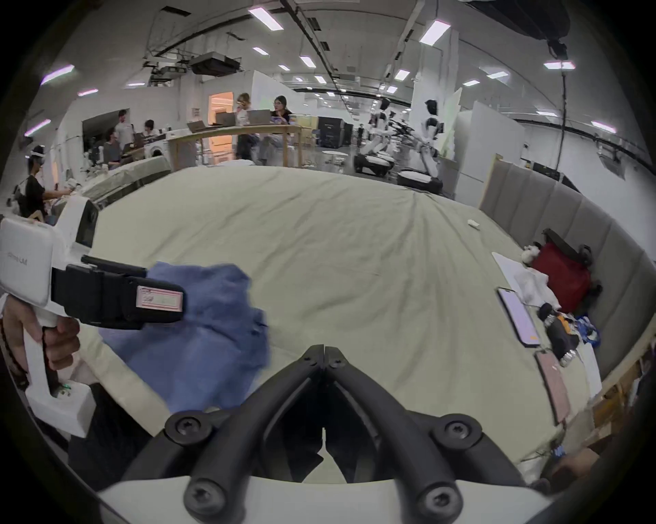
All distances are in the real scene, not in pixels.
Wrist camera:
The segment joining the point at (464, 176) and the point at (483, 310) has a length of 3.02 m.
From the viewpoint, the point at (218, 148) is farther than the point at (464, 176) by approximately 3.70 m.
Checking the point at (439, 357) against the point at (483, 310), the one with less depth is the point at (439, 357).
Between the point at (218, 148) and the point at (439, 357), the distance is 8.62 m.
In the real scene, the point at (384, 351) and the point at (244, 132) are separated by 2.12 m, point to point.
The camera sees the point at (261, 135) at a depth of 2.16 m.
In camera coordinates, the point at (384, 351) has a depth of 0.22 m.
